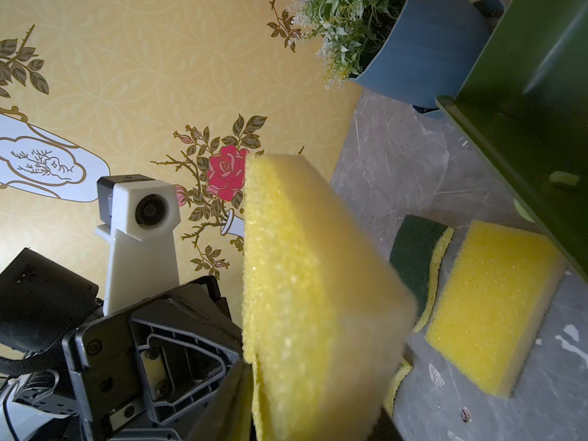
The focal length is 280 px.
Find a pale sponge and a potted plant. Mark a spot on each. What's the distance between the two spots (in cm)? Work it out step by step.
Pale sponge: at (508, 270), depth ≈ 21.1 cm
Potted plant: at (394, 19), depth ≈ 29.7 cm
Difference across the image ≈ 23.8 cm
Depth difference = 29.7 - 21.1 = 8.6 cm
Distance = sqrt(difference across the image^2 + depth difference^2) = sqrt(23.8^2 + 8.6^2) = 25.3 cm
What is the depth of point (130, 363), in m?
0.155
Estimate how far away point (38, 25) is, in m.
0.504
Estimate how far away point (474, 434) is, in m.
0.217
